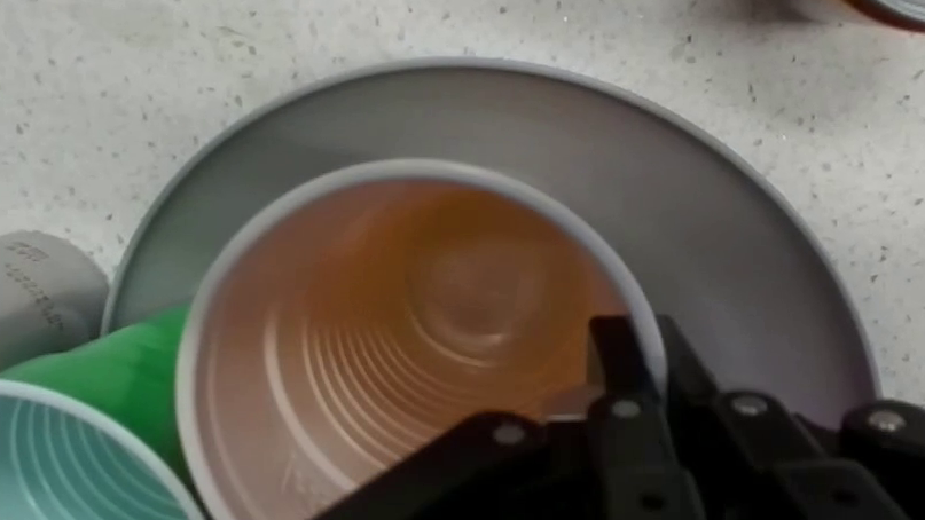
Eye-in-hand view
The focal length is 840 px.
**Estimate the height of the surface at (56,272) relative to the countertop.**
~0.020 metres.

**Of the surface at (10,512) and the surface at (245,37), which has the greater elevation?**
The surface at (10,512).

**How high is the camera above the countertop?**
~0.259 metres.

